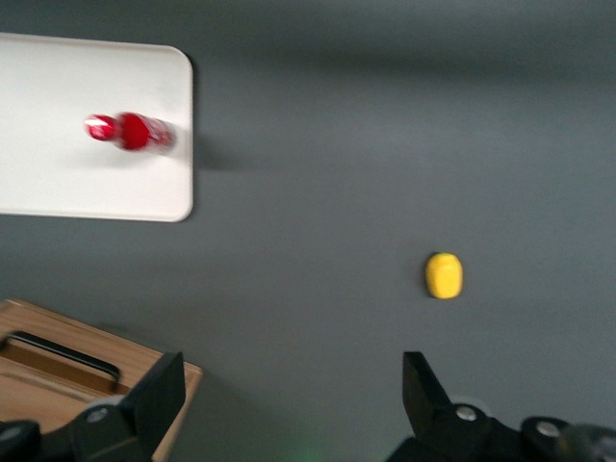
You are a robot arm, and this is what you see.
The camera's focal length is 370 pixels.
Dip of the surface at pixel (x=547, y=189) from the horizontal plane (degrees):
0°
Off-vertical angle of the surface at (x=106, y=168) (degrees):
89°
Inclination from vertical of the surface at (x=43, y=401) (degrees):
57°
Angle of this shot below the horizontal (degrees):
79°
